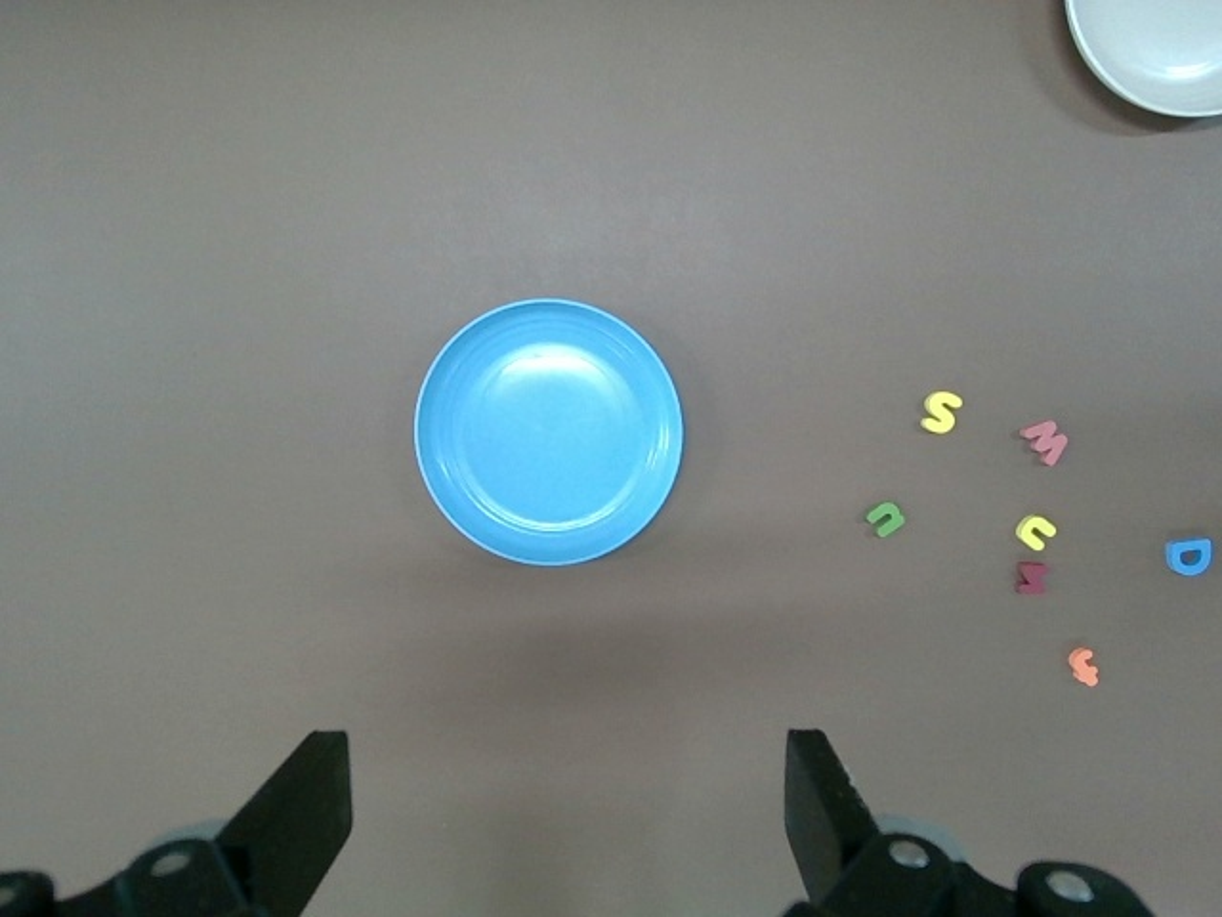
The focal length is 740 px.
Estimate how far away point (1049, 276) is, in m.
0.557
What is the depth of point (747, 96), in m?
0.539
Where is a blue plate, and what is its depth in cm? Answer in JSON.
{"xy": [550, 434], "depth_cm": 56.3}
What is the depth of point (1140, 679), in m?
0.600
